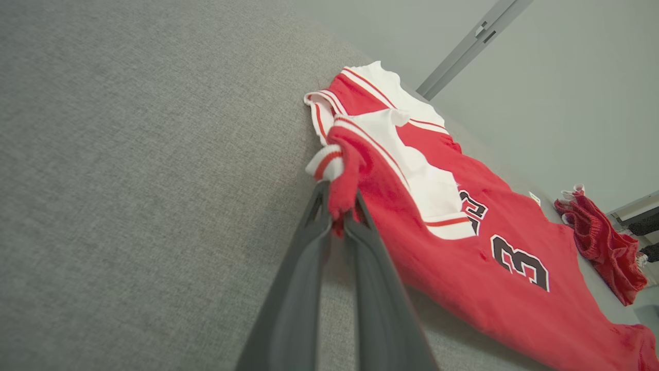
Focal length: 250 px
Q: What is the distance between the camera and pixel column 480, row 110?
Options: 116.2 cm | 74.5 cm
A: 74.5 cm
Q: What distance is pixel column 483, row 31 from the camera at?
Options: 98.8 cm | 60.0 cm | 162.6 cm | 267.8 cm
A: 60.0 cm
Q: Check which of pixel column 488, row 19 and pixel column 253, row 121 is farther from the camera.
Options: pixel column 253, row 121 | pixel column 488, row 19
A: pixel column 488, row 19
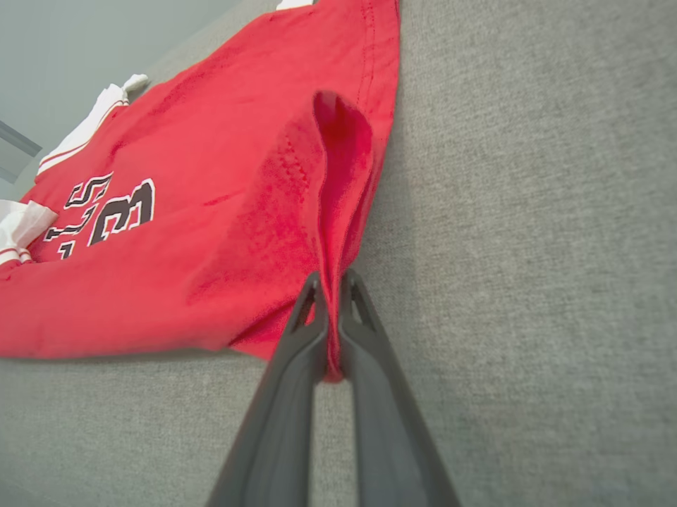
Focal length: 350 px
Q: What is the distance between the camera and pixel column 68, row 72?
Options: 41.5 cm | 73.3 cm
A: 73.3 cm
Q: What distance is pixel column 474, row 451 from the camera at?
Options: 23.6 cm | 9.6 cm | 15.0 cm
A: 9.6 cm
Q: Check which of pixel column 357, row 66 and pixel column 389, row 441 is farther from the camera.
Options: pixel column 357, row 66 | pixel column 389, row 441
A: pixel column 357, row 66
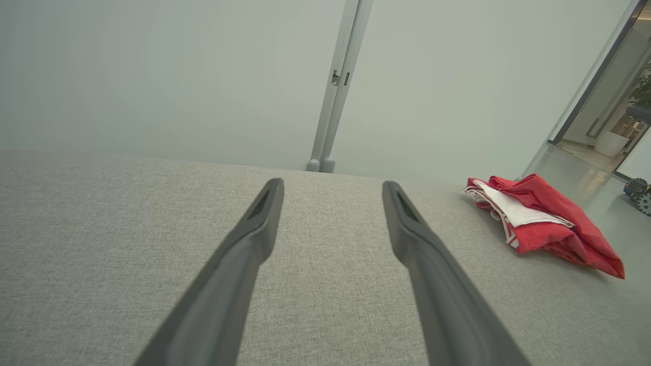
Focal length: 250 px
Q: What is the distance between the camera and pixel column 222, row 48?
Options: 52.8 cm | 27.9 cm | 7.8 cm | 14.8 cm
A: 52.8 cm
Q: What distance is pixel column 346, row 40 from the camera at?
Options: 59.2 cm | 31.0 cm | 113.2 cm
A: 59.2 cm
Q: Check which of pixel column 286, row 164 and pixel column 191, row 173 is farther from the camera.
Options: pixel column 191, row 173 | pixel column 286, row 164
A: pixel column 286, row 164
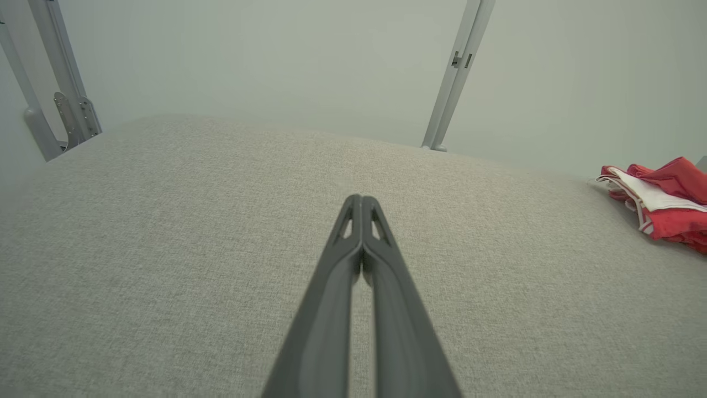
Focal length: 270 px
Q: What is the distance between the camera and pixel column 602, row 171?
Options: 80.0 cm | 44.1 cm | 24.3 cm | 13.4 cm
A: 44.1 cm
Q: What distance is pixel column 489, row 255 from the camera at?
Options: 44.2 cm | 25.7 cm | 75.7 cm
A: 25.7 cm
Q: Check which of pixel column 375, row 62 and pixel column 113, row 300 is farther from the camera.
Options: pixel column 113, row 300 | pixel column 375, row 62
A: pixel column 375, row 62
